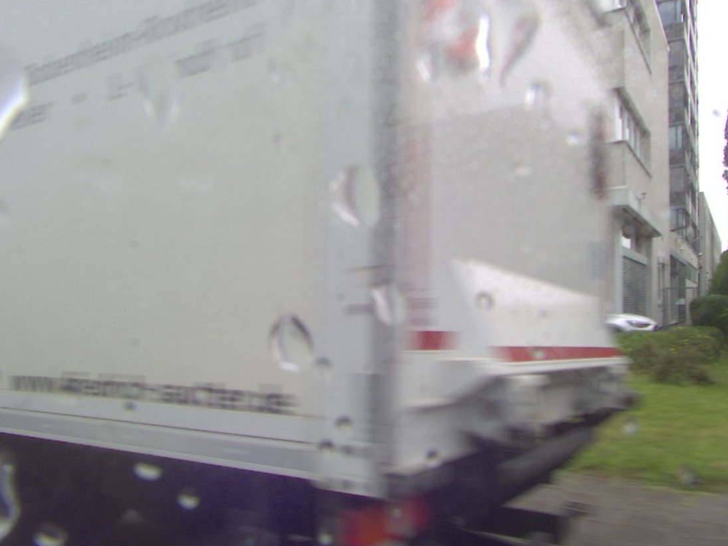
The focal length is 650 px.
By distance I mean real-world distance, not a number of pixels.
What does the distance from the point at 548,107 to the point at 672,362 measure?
346 inches

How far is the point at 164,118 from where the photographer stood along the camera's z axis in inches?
83.7

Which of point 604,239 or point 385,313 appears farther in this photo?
point 604,239

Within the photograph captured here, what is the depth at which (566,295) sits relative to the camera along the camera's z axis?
9.27 ft

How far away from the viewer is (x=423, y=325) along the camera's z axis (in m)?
1.76

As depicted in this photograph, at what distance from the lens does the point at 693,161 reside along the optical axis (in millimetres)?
63990

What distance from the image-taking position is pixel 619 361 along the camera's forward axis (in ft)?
10.3

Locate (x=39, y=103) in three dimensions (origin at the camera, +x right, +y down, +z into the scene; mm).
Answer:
(-1255, -632, 2521)

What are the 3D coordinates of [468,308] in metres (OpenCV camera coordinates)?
(0.30, 0.10, 1.88)

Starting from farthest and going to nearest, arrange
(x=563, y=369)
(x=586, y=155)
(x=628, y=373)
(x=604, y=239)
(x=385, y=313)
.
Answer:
(x=604, y=239) > (x=586, y=155) > (x=628, y=373) > (x=563, y=369) > (x=385, y=313)

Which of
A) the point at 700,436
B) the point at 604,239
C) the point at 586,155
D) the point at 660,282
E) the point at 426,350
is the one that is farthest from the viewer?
the point at 660,282

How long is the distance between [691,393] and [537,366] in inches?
336

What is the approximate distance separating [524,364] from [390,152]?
2.66 feet

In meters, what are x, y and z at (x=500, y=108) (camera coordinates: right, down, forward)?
(0.45, -0.53, 2.21)

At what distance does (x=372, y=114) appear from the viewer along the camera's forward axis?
1.61 m

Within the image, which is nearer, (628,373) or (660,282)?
(628,373)

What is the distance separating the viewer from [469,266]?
1.94 meters

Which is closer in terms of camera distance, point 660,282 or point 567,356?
point 567,356

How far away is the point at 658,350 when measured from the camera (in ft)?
38.3

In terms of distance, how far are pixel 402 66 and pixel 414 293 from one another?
52 cm

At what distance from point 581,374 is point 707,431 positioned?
5.06m

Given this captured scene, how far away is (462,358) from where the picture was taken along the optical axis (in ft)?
6.01

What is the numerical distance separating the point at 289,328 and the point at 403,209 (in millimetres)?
417
